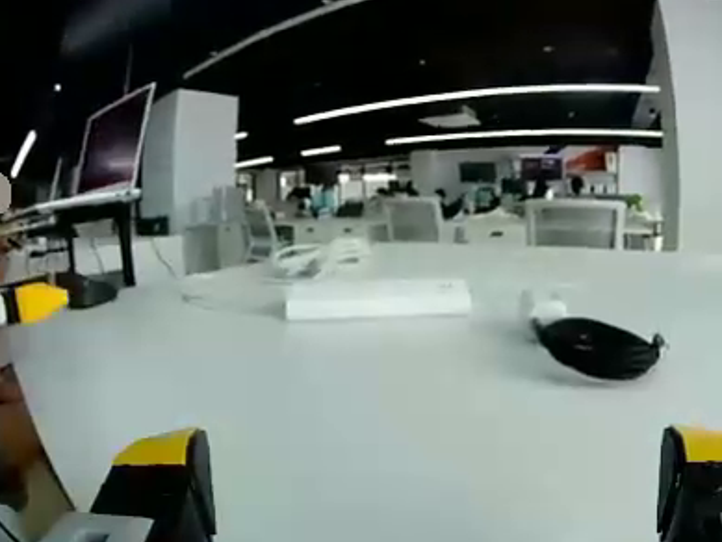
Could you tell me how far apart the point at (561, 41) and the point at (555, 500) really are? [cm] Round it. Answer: around 422 cm
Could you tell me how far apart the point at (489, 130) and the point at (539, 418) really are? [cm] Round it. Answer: around 538 cm
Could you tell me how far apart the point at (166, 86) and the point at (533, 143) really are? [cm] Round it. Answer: around 499 cm
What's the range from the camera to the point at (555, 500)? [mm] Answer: around 137 mm
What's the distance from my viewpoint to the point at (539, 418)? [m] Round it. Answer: around 0.21 m
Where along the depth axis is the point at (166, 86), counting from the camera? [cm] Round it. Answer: around 430 cm
